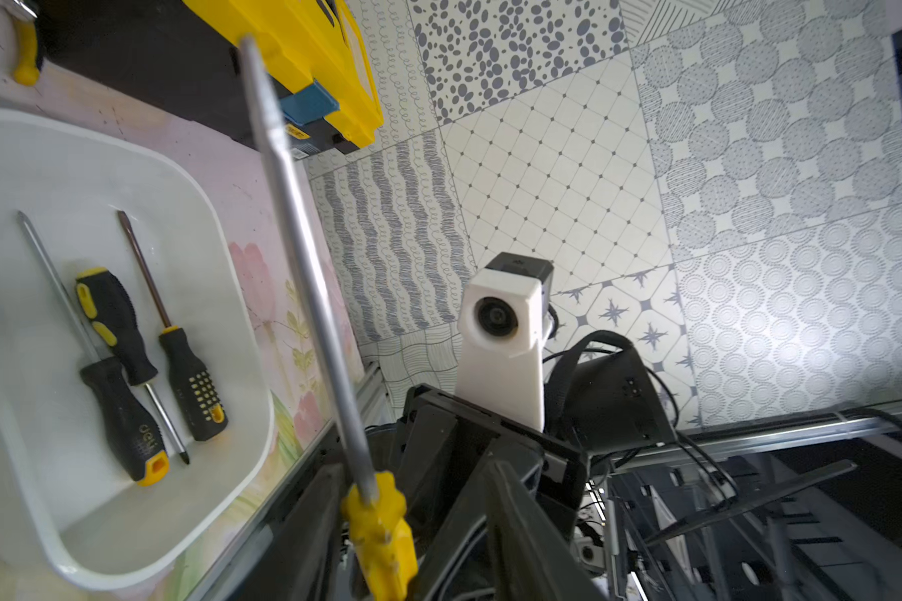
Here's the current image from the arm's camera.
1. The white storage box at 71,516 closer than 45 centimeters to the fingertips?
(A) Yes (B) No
A
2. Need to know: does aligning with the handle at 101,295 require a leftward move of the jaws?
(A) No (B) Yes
B
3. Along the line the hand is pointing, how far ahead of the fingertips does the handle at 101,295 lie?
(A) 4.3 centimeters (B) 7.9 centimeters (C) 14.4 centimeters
C
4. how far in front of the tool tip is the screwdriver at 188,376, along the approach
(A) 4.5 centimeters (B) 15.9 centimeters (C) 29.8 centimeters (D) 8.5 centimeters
B
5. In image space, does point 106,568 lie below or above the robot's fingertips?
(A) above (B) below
B
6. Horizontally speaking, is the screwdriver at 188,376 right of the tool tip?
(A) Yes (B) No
B
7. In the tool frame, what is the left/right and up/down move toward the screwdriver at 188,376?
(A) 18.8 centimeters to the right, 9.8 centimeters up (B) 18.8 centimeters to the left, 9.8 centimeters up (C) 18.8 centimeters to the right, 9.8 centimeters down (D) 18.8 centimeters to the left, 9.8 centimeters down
D
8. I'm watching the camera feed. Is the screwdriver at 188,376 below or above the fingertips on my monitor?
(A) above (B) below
A
